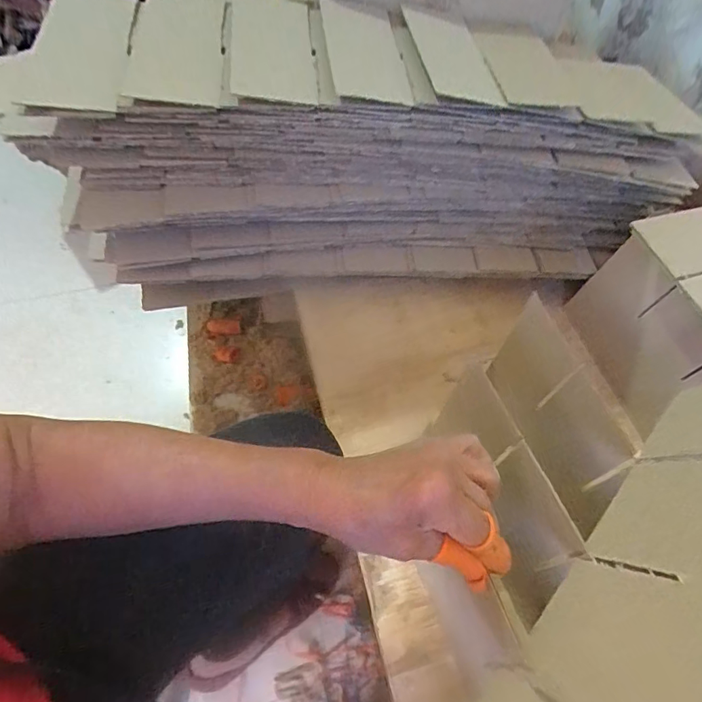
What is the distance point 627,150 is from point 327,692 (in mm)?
797

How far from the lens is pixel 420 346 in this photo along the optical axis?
1.914 ft

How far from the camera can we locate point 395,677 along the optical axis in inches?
16.13

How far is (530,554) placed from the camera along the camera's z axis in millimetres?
369

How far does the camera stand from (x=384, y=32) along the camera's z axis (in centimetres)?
47.8

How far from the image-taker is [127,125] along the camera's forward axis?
42.9 centimetres

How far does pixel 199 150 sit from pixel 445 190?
247 millimetres

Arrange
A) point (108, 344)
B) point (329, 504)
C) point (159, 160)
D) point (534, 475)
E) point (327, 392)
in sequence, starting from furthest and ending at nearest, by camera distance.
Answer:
point (108, 344)
point (327, 392)
point (159, 160)
point (534, 475)
point (329, 504)

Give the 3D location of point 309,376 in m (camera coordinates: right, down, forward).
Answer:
(-0.055, 0.034, 0.654)

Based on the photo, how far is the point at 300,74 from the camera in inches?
20.84

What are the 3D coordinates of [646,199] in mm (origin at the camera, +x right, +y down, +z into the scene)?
(335, -172, 514)

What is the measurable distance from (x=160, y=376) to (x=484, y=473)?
32.12 inches

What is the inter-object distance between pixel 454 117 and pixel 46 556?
23.54 inches

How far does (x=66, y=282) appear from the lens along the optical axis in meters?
1.018

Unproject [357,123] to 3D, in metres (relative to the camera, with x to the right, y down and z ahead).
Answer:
(0.006, -0.205, 0.426)

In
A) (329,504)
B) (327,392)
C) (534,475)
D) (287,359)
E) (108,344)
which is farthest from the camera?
(108,344)

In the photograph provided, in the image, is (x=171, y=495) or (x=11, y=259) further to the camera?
(x=11, y=259)

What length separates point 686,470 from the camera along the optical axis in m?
0.281

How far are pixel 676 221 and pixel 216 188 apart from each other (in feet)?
1.524

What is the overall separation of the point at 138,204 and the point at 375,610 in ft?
1.497

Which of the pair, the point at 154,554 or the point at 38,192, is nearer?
the point at 154,554

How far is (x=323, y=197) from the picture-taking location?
499 millimetres
